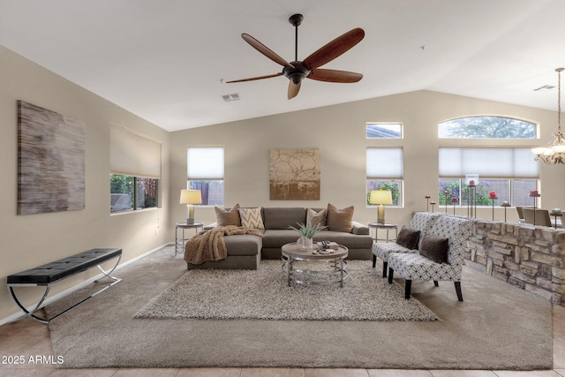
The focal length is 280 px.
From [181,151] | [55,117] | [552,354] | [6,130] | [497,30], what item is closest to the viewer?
[552,354]

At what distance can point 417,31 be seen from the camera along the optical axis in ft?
11.7

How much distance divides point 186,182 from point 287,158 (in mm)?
2303

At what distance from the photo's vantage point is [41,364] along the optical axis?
1.98 metres

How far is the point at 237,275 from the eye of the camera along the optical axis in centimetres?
382

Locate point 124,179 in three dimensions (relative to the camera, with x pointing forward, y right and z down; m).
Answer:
(4.73, -2.65, -0.15)

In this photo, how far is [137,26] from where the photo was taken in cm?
256

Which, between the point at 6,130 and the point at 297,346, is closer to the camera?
the point at 297,346

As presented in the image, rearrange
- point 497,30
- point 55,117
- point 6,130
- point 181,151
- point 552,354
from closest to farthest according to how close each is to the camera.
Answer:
point 552,354 → point 6,130 → point 55,117 → point 497,30 → point 181,151

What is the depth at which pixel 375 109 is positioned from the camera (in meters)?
6.20

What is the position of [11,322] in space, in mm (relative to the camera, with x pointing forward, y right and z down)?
(2566, -2476, 1224)

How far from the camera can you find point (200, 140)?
6.23m

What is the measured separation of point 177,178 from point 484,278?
5.80m

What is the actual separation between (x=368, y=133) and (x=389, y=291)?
3910 millimetres

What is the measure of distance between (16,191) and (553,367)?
4.64 metres

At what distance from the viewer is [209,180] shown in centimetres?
629

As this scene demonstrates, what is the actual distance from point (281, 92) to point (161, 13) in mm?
2686

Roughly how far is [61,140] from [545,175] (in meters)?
8.68

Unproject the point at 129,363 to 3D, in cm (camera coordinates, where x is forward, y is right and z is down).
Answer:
(196, -107, 122)

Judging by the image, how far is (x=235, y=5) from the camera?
2.52m

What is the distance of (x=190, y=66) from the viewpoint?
11.5 feet

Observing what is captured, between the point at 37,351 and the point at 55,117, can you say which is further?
the point at 55,117

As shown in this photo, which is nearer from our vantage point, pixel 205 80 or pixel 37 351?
pixel 37 351
